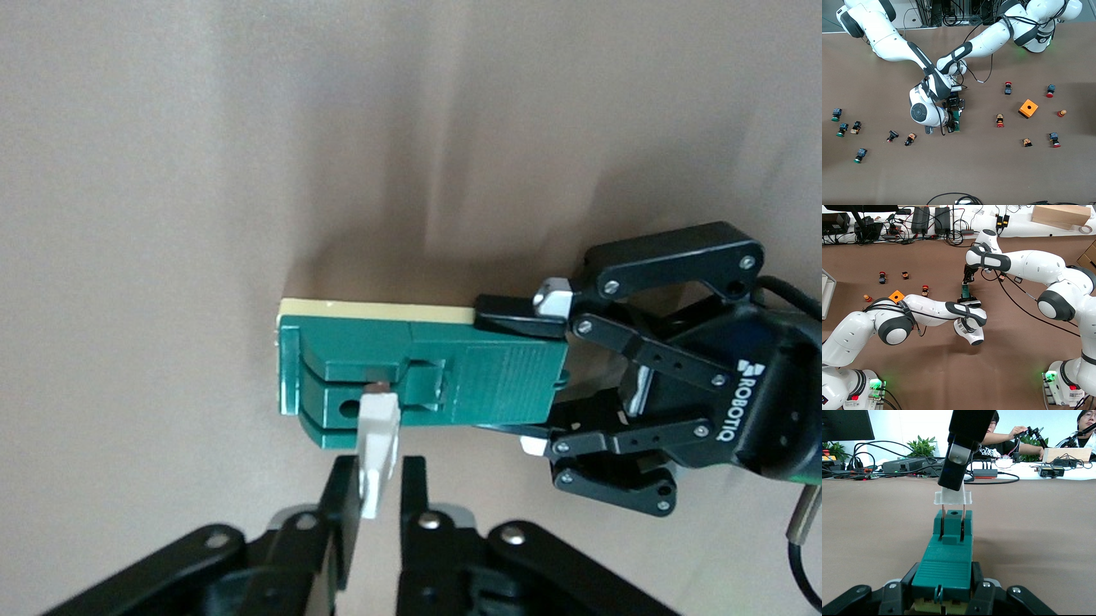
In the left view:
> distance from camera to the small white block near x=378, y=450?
15.4 centimetres
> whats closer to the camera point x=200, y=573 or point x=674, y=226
point x=200, y=573
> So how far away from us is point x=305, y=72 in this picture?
17.2 centimetres
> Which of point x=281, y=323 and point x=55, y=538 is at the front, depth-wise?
point x=281, y=323
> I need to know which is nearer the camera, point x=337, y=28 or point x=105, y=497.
point x=337, y=28
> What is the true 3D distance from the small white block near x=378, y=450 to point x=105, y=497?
17.9 centimetres
